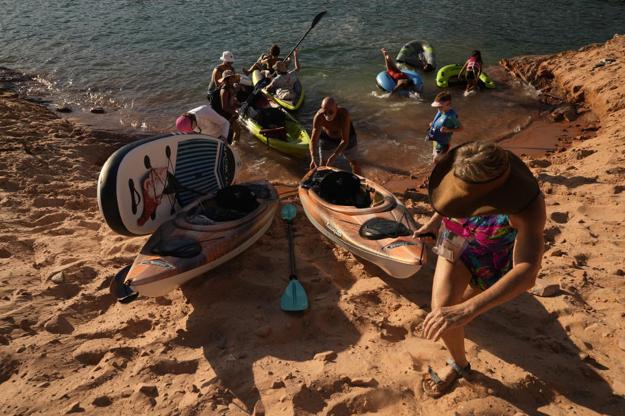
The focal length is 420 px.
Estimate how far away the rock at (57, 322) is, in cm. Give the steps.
Edges: (43, 327), (73, 327)
Actual size ≈ 28.1 cm
Apparent size = 73 - 43 = 30 px
Depth = focal length × actual size / apparent size = 420 × 28.1 / 30 = 393.4 cm
